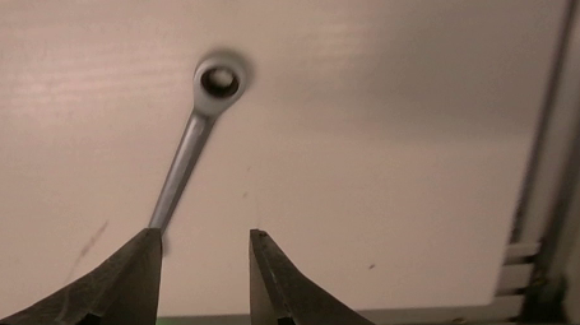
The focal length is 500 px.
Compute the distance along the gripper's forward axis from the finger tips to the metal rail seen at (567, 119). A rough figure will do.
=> 8 centimetres
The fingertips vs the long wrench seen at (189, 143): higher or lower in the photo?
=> lower
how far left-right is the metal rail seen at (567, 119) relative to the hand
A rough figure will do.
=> 16 centimetres right
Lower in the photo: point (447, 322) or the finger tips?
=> point (447, 322)
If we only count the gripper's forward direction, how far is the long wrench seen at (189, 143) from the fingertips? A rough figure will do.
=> 8 centimetres
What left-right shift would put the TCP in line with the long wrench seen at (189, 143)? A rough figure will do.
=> 1 centimetre left
